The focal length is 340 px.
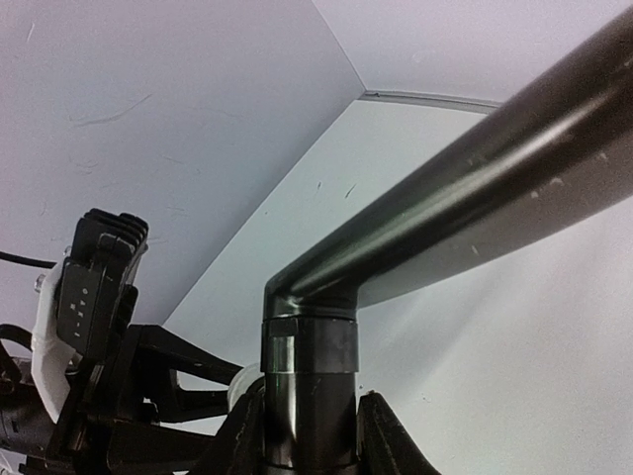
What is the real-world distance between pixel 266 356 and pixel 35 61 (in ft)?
1.627

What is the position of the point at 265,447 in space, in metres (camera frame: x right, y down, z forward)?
(-0.010, 0.046, 0.065)

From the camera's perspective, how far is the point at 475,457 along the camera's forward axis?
0.204 metres

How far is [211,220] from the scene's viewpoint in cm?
55.6

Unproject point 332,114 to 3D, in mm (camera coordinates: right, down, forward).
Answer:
(45, -239, 628)

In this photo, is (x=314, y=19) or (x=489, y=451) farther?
(x=314, y=19)

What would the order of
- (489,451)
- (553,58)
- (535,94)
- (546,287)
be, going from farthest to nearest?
(553,58), (546,287), (489,451), (535,94)

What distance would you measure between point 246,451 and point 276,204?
0.490m

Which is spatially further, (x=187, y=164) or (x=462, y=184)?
(x=187, y=164)

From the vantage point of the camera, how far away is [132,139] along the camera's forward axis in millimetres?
436

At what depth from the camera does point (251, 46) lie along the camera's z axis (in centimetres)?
49.1

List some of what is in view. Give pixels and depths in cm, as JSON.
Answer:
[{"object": "long spout", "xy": [475, 198], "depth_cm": 5.2}]

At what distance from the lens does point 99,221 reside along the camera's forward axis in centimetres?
10.3

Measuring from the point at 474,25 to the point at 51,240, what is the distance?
2.146 feet

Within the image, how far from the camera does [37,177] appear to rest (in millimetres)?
366

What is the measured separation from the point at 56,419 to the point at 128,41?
0.472 metres

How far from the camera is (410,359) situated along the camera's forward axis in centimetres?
28.4

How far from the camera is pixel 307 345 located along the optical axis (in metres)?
0.082
